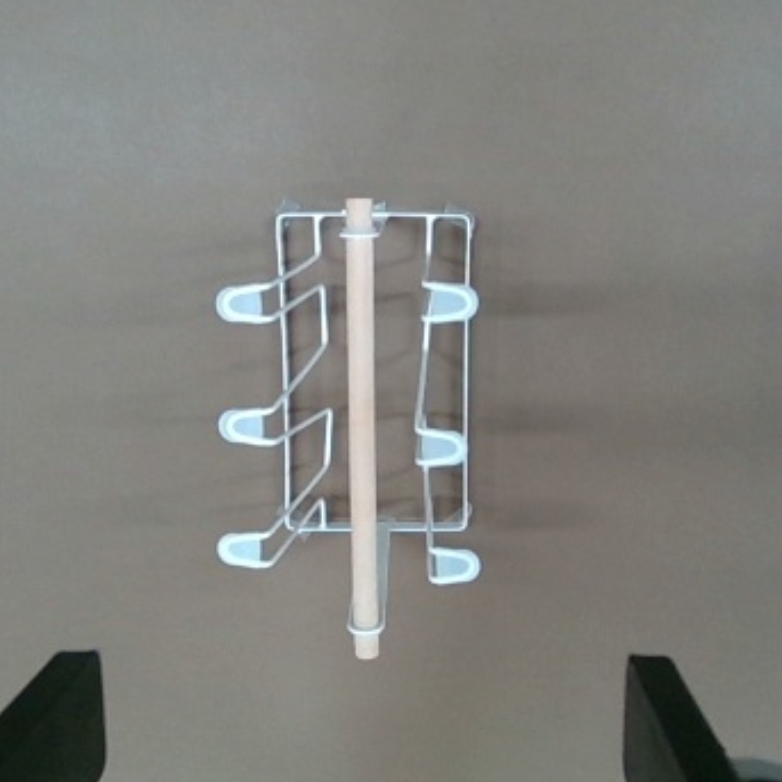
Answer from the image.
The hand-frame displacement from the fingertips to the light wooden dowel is 2.0 cm to the left, 12.1 cm up and 28.2 cm forward.
